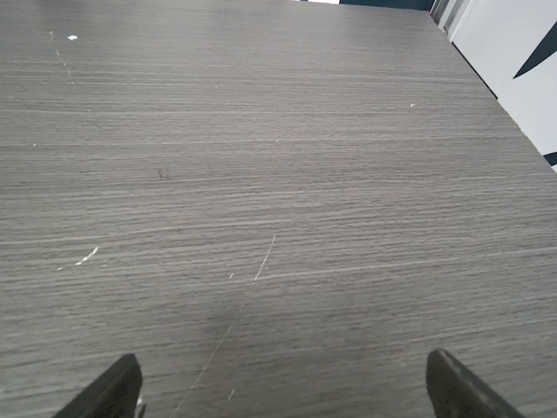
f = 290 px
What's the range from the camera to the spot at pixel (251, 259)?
16.3 cm
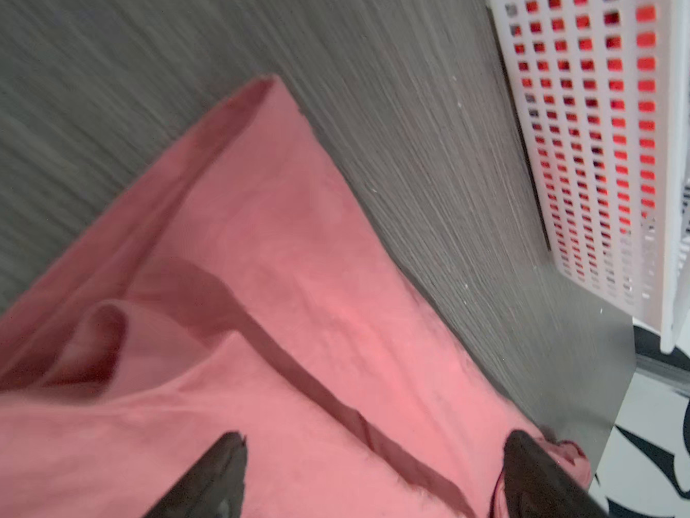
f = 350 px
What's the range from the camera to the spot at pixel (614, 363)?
59.8 cm
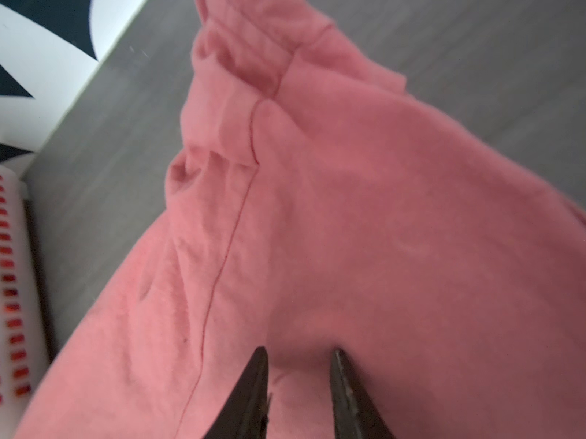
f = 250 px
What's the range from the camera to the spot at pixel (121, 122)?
17.8 cm
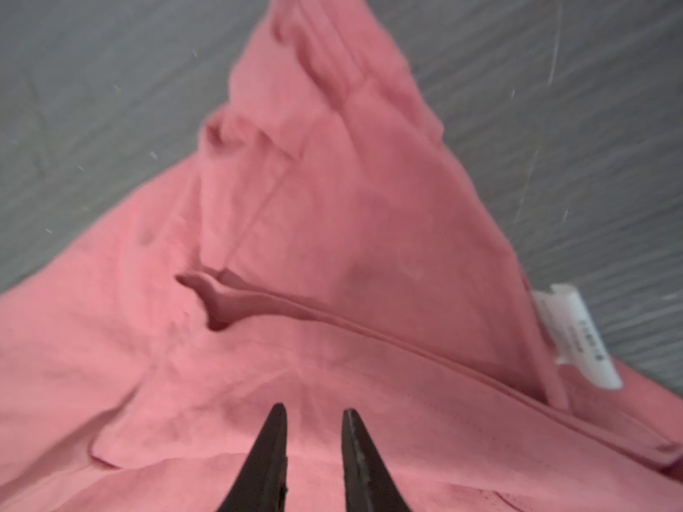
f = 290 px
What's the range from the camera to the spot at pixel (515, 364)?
11.6 cm
